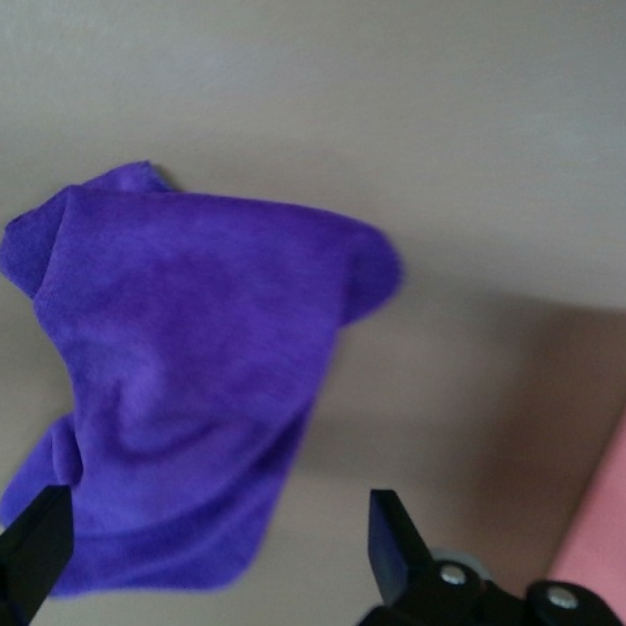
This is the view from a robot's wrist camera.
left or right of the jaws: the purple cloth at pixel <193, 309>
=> Should be left.
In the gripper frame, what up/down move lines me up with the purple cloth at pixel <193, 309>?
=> You'd move 5.6 cm up.
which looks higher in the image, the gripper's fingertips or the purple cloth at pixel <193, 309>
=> The purple cloth at pixel <193, 309> is higher in the image.
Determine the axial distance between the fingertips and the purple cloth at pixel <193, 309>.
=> 6.0 cm.
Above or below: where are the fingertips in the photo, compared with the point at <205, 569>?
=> In the photo, the fingertips are above the point at <205, 569>.
